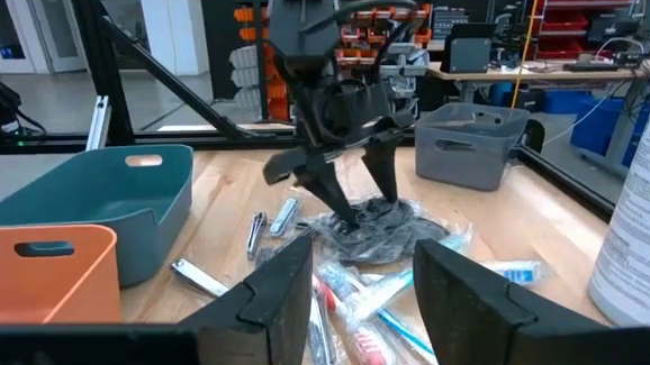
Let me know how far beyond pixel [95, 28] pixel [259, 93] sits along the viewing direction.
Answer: 6.7 ft
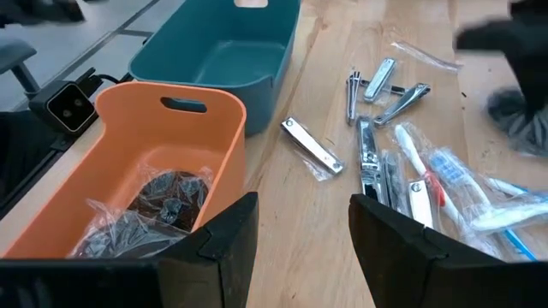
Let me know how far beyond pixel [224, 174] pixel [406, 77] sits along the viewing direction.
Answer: 0.5 ft
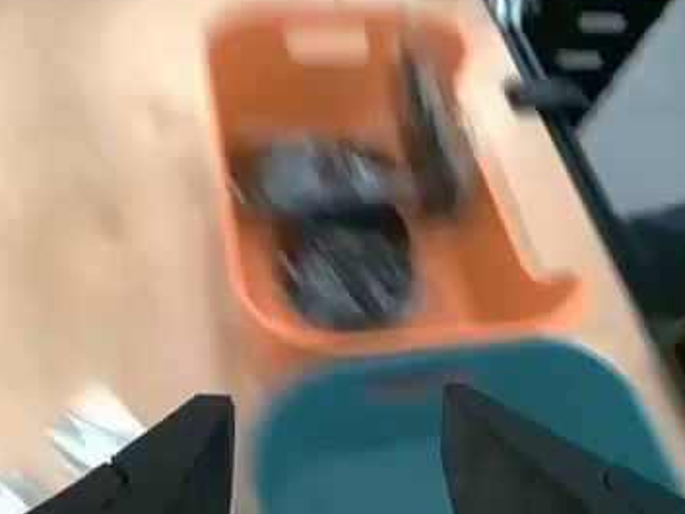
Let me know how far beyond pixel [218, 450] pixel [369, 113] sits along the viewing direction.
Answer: 1.0 ft
